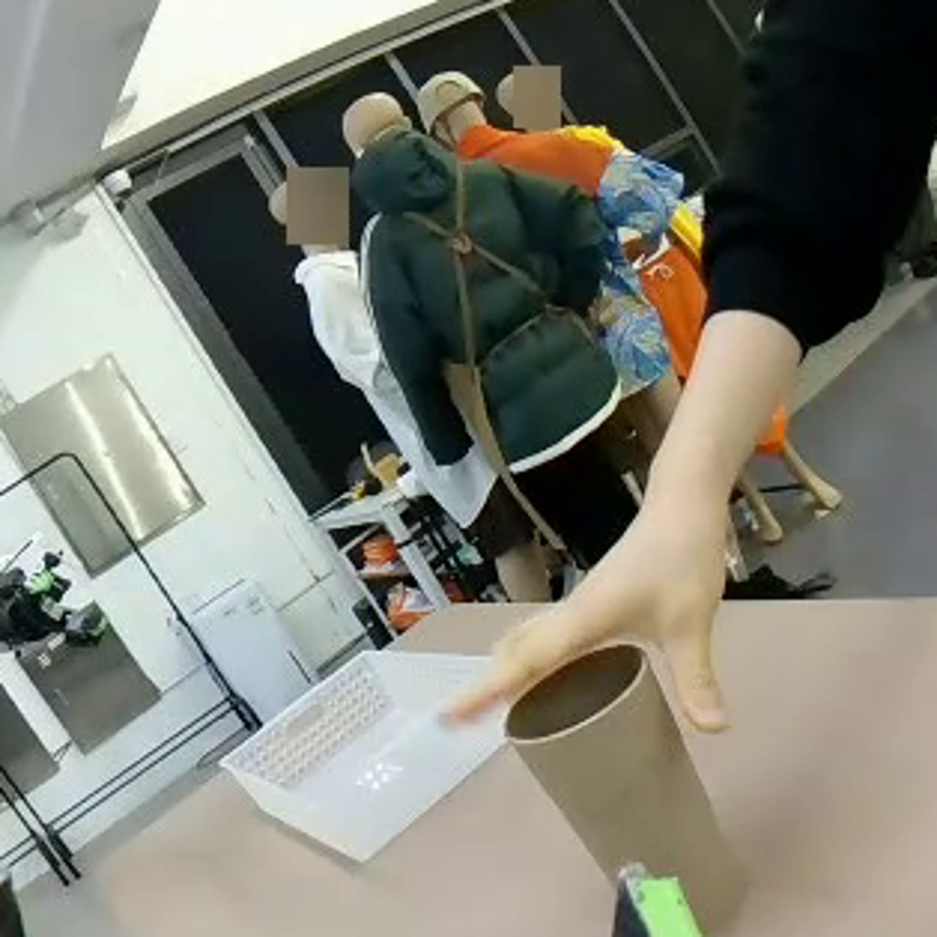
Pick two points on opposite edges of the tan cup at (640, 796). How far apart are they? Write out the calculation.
True span ~ 6.8 cm
Opposite edges: (579, 834), (690, 767)
Span in the image = sqrt((690 - 579)**2 + (834 - 767)**2) = 130 px
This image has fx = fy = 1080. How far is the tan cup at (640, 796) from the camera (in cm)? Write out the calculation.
Depth = focal length * true span / span in the image = 1080 * 6.8 / 130 = 56.5 cm
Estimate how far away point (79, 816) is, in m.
4.382
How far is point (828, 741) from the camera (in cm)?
65.4
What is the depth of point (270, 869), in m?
1.007
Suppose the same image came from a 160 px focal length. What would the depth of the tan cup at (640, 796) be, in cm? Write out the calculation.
Depth = focal length * true span / span in the image = 160 * 6.8 / 130 = 8.4 cm
